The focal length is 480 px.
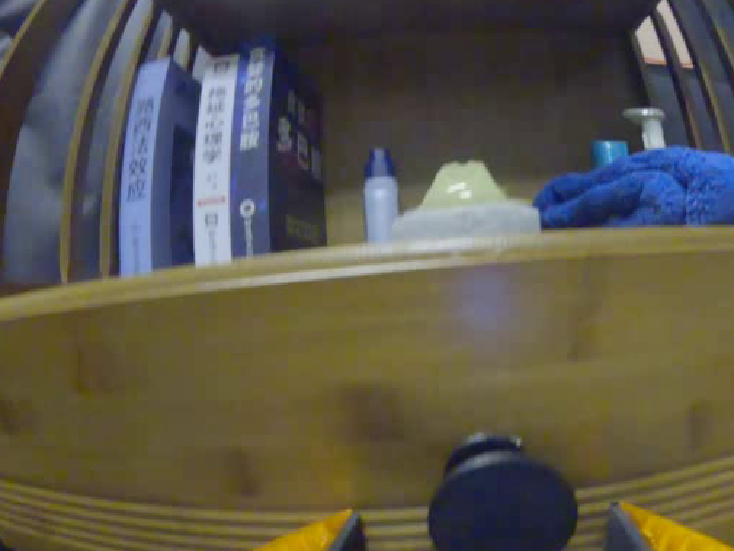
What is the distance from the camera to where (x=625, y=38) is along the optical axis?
49.8cm

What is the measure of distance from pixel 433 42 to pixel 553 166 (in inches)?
9.72

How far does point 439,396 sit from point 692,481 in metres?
0.106

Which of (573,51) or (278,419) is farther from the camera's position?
(573,51)

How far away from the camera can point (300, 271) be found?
15.9 centimetres

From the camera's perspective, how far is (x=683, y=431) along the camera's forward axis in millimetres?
133

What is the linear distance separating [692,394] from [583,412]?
1.71 inches

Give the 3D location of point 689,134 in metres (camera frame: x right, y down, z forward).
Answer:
(0.318, -0.184, 0.393)

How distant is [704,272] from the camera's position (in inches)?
5.45

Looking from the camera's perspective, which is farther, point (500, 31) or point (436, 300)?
point (500, 31)

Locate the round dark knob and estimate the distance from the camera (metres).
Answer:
[500,503], 0.117 metres

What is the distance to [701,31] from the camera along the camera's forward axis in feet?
1.169

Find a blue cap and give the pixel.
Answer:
[380, 162]

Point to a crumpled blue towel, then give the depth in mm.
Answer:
(699,191), 172 mm

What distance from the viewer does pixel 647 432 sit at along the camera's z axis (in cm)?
13.6

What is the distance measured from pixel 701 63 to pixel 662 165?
31.7 cm

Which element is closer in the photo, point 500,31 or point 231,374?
point 231,374

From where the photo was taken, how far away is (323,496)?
0.493 ft

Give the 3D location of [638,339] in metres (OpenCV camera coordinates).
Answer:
(0.090, 0.023, 0.140)

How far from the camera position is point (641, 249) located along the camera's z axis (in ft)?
0.469
